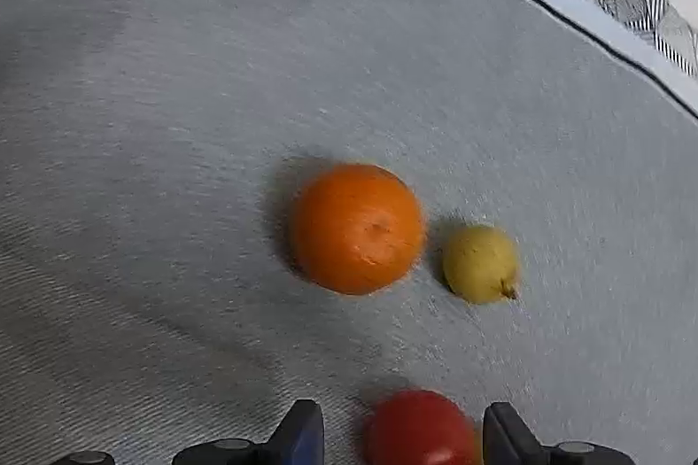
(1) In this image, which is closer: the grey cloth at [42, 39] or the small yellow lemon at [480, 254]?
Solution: The grey cloth.
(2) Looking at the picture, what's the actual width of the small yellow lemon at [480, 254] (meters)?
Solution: 0.026m.
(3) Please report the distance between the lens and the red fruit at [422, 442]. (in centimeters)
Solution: 18.6cm.
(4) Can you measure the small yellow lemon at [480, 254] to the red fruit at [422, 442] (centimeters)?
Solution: 6.7cm.
